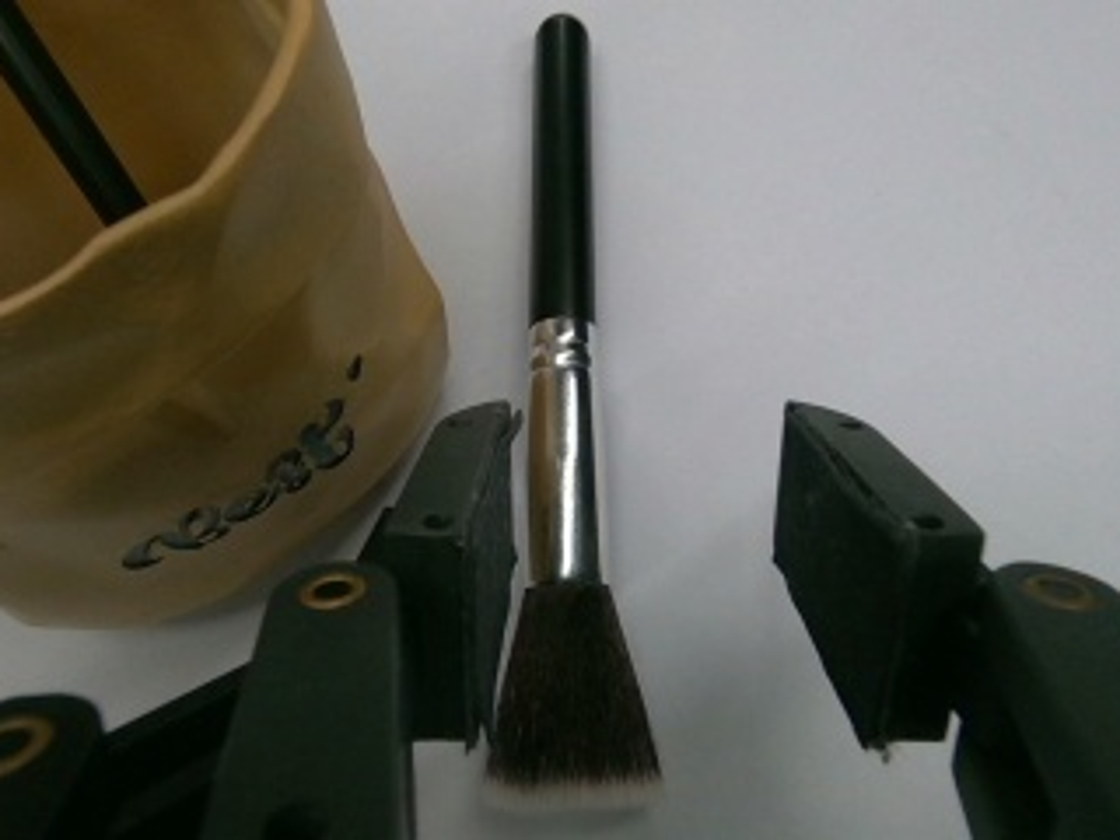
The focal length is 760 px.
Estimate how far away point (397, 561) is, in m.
0.072
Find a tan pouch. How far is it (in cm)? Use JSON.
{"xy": [127, 393], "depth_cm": 7.3}
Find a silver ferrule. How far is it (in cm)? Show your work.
Position in the image: (565, 498)
Edge pixels: (557, 319), (566, 578)
Apparent span = sqrt((566 - 557)^2 + (578 - 319)^2) = 259 px
Physical span ≈ 4.5 cm
Distance from the camera = focal length * physical span / apparent span = 760 * 4.5 / 259 = 13.2 cm
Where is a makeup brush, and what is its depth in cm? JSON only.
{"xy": [575, 761], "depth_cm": 10.4}
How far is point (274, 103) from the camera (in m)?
0.066
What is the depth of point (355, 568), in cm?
7.2
